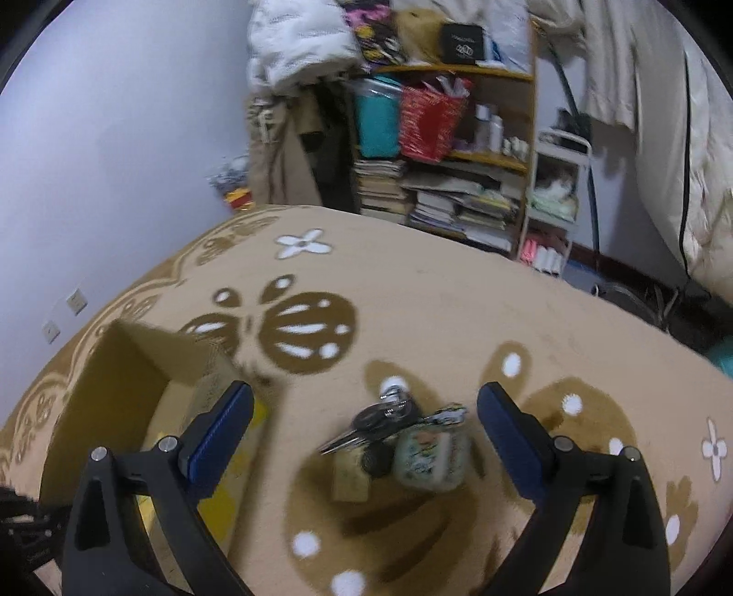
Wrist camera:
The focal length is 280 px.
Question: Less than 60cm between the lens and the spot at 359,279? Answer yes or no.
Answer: Yes

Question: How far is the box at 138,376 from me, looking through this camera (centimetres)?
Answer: 20.9

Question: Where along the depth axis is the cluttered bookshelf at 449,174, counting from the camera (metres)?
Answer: 0.959

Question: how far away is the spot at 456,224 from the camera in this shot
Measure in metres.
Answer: 1.017

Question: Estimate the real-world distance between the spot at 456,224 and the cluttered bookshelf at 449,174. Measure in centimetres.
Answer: 19.6

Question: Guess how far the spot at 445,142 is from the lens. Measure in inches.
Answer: 30.1

